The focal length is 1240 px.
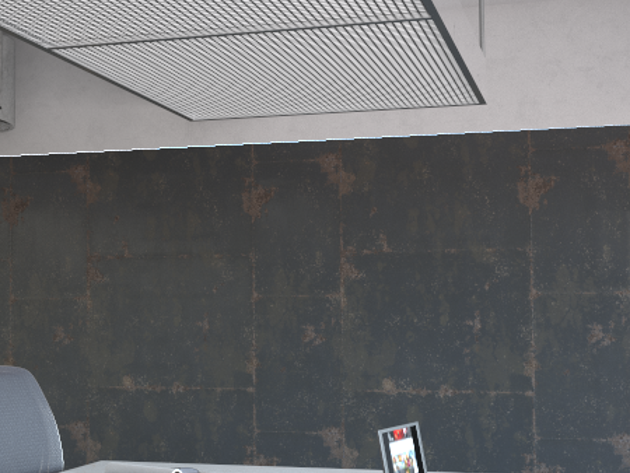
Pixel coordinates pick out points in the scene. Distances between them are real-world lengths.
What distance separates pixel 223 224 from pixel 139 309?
0.84 meters

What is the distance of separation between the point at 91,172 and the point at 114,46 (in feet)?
14.4

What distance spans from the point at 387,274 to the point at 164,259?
1.53m

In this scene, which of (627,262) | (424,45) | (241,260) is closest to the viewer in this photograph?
(424,45)

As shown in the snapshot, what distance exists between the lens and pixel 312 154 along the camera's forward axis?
27.2ft

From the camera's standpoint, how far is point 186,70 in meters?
4.77

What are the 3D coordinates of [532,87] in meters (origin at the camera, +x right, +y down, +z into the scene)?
(1.36, -0.94, 8.00)

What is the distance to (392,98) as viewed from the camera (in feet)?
18.0

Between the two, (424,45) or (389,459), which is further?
(424,45)

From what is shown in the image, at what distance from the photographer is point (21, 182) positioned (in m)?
8.74

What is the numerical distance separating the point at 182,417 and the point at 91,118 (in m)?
2.19

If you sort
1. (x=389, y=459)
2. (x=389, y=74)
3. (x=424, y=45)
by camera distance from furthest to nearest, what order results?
(x=389, y=74) > (x=424, y=45) > (x=389, y=459)

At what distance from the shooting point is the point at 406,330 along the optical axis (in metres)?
8.07

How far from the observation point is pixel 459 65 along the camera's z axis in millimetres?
4686

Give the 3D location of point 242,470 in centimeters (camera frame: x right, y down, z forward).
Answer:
(-29, 94, 495)

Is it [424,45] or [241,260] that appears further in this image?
[241,260]

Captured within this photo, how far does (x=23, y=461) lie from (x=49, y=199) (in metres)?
3.92

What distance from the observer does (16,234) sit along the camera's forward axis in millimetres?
8720

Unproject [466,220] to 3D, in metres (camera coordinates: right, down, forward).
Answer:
(0.96, -0.10, 8.04)

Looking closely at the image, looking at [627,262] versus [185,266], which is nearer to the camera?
[627,262]

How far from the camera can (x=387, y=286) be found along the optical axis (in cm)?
812

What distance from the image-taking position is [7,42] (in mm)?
8193

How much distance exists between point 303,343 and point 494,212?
150 centimetres
